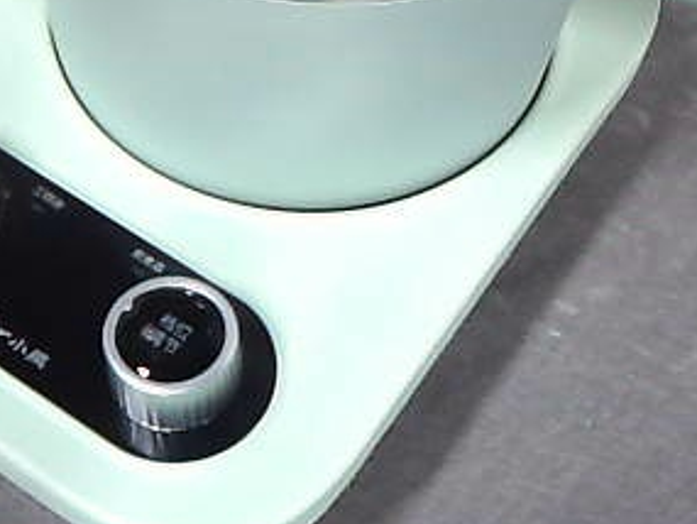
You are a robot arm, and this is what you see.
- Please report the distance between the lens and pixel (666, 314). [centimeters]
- 36.3 centimeters
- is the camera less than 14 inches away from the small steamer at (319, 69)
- Yes
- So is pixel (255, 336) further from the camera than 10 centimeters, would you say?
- Yes
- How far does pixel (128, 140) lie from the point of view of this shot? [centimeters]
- 30.4 centimeters
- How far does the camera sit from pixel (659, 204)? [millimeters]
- 386 millimeters
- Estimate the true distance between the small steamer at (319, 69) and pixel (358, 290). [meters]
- 0.064 meters
